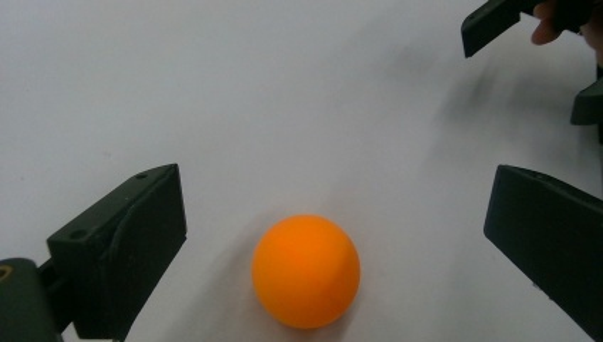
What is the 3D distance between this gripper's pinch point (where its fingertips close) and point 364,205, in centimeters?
5.9

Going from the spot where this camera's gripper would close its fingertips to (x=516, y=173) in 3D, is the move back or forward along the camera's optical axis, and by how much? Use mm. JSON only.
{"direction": "back", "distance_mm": 29}

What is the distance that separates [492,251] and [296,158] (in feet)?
0.372

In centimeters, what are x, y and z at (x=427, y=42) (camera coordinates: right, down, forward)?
(11.4, -11.7, 27.9)

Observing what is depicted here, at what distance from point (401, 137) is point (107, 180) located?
169 millimetres

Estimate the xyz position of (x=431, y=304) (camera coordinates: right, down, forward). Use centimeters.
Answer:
(5.8, 5.9, 13.6)

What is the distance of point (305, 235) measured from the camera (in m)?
0.106

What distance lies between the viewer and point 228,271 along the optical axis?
13.1 cm

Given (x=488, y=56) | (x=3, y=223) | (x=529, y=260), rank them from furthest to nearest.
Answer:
(x=488, y=56), (x=3, y=223), (x=529, y=260)

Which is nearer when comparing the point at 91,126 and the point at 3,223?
the point at 3,223

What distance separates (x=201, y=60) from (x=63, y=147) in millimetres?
101

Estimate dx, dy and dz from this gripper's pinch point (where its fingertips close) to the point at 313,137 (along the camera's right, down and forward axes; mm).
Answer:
(-3, -22, 75)

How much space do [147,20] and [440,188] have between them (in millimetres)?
240

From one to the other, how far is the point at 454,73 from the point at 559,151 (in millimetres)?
95

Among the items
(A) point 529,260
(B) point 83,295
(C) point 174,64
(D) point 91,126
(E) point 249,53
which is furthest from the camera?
(E) point 249,53

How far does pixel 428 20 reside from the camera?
0.305m

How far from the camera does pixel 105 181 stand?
147mm

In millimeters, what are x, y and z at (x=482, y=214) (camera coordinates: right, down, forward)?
(101, 24, 172)

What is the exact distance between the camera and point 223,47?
22.7cm

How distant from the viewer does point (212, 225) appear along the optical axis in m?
0.142

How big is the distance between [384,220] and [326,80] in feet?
0.372

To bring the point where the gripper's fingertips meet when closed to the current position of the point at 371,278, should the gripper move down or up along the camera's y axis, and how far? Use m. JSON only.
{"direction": "down", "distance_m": 0.046}

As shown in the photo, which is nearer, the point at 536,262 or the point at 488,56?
the point at 536,262

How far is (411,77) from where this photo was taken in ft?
0.794

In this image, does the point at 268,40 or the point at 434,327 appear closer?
the point at 434,327

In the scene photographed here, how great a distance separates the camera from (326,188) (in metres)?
0.165

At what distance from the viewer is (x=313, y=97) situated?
8.23 inches
